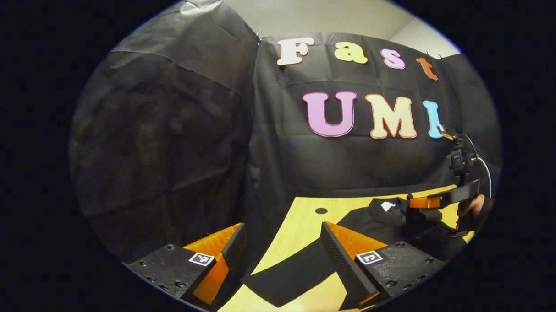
- Which of the surface at 298,205 and the surface at 306,145 is at the greater distance from the camera? Tell me briefly.
- It's the surface at 306,145.
- If you measured from the camera, would the surface at 401,126 or the surface at 193,224 be closer? Tell me briefly.
- The surface at 193,224 is in front.
- Which one is more in the foreground, the surface at 366,197 or the surface at 243,164? Tell me briefly.
- The surface at 366,197, I think.
- The surface at 195,196 is how far from the surface at 243,164 (centimetres)? Tell me briefly.
- Close to 37.1 cm.
- Depth estimate for the surface at 195,196, please. Report lengths in centimetres. Tell me briefly.
- Approximately 35.9 cm.
- Next, the distance between the surface at 306,145 and the surface at 298,205. Report lengths in centimetres. Tell me briefly.
- About 38.6 cm, straight-line.
- Tell me the distance between the surface at 193,224 and the surface at 366,197. Report lengths in centimetres. Tell me briefly.
- roughly 69.4 cm
